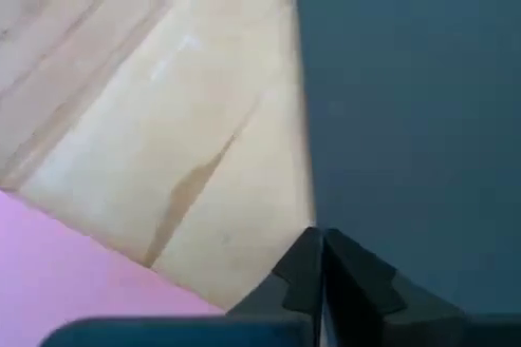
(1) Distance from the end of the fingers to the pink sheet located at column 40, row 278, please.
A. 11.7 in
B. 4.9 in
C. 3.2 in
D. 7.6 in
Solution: C. 3.2 in
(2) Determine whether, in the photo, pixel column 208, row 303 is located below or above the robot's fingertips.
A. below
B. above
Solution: A. below
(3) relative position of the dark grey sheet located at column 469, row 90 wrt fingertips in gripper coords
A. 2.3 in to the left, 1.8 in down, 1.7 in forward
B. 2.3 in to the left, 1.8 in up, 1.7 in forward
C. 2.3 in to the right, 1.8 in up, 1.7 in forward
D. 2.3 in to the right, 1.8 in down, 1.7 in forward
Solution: C. 2.3 in to the right, 1.8 in up, 1.7 in forward
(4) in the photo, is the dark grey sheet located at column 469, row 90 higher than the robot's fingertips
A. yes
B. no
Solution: A. yes
